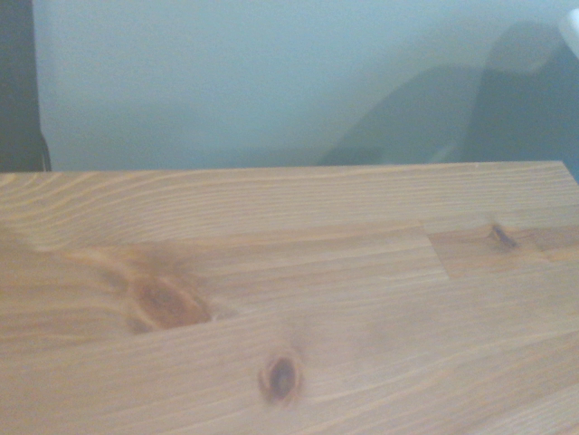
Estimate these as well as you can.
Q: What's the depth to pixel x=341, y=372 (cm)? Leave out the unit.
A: 26.3
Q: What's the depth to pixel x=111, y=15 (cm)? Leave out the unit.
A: 53.8
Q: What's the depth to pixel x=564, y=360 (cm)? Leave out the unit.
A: 32.8
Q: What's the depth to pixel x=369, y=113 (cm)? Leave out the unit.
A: 83.4
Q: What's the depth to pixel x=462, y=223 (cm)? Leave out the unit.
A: 36.7
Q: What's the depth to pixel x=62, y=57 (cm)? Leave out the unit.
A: 55.3
